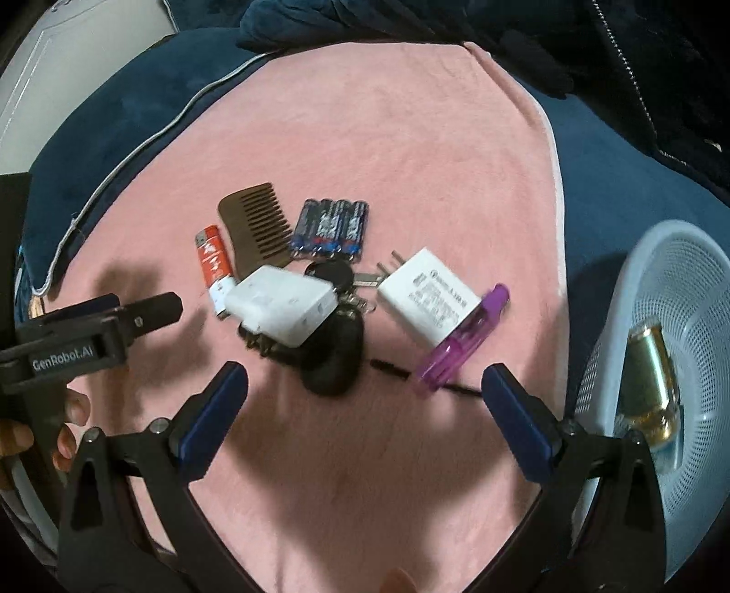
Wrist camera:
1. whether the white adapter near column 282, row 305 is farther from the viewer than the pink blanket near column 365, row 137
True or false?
False.
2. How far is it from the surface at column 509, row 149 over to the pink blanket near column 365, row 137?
About 0.120 m.
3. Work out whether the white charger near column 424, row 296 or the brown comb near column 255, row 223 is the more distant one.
The brown comb.
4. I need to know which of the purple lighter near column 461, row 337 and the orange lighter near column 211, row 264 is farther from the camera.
The orange lighter.
